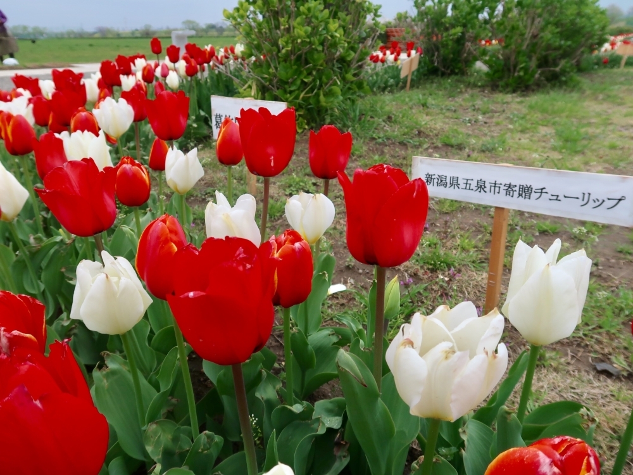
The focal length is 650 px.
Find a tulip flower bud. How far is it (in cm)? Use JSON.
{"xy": [546, 292], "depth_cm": 44.6}
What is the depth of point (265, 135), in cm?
64.3
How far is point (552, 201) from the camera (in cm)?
69.8
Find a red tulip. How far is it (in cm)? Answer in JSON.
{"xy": [224, 297], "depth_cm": 35.9}
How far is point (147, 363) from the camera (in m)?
0.65
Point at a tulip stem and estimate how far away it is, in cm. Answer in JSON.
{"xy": [378, 325], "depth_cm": 51.9}
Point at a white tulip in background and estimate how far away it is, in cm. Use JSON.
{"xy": [448, 361], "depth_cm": 37.5}
